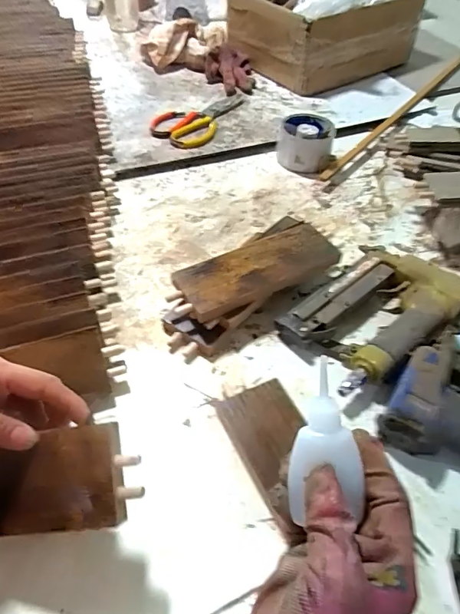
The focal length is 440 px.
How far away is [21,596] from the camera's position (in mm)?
306

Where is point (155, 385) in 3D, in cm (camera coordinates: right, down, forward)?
(-7.2, 7.6, 42.7)

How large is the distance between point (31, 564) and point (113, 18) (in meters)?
1.16

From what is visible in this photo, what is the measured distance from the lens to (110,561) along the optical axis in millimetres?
324

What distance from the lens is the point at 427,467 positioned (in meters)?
0.39

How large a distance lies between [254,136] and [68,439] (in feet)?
1.97

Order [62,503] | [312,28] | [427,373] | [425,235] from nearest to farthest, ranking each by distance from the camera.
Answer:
[62,503], [427,373], [425,235], [312,28]

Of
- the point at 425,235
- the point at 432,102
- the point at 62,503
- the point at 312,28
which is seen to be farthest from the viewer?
the point at 432,102

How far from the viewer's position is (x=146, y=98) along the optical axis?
0.81 metres

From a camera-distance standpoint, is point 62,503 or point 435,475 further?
point 435,475

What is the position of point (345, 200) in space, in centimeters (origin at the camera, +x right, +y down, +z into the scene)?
(16.9, -15.5, 64.6)

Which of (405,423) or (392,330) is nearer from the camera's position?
(405,423)

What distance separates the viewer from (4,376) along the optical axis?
287mm

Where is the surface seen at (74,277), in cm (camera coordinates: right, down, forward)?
(-15.6, -3.0, 44.4)

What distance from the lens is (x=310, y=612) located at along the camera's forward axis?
0.20 meters

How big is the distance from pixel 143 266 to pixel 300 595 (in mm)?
407

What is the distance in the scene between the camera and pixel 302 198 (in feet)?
2.13

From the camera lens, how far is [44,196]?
53.8cm

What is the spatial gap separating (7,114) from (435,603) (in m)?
0.75

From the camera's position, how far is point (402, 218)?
0.62m

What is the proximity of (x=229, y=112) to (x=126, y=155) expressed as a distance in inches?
8.63

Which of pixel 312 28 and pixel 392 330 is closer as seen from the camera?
pixel 392 330

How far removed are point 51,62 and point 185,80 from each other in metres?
0.25
